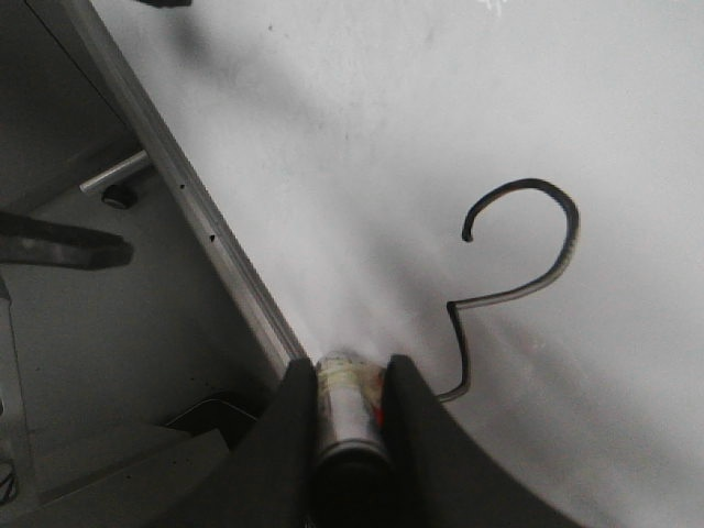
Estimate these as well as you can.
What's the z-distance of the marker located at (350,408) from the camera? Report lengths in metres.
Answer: 0.100
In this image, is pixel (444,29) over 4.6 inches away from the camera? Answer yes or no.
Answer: yes
